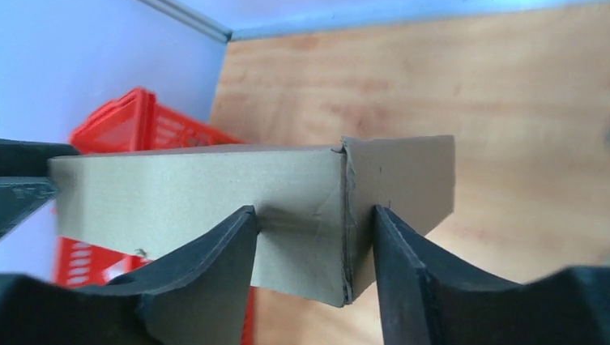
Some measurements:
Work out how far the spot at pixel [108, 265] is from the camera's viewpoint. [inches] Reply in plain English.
The spot at pixel [108, 265] appears at a camera distance of 27.5 in.
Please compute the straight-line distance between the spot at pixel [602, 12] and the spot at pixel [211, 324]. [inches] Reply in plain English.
The vector from the spot at pixel [602, 12] to the spot at pixel [211, 324] has a length of 17.7 in.
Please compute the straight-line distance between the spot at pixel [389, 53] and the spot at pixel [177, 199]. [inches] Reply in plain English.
The vector from the spot at pixel [389, 53] to the spot at pixel [177, 199] has a length of 16.2 in.
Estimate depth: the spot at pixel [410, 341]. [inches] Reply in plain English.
The distance from the camera to the spot at pixel [410, 341] is 3.3 in.
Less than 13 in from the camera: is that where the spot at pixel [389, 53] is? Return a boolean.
false
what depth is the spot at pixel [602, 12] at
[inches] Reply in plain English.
The spot at pixel [602, 12] lies at roughly 13.2 in from the camera.
